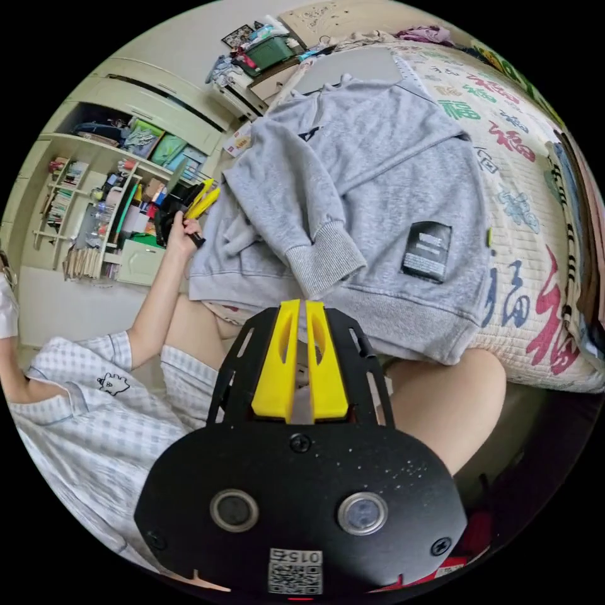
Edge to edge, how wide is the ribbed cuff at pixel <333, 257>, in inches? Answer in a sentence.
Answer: The width across the ribbed cuff at pixel <333, 257> works out to 3.9 in.
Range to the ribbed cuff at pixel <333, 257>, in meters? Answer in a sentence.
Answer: The estimated depth of the ribbed cuff at pixel <333, 257> from the camera is 0.241 m.
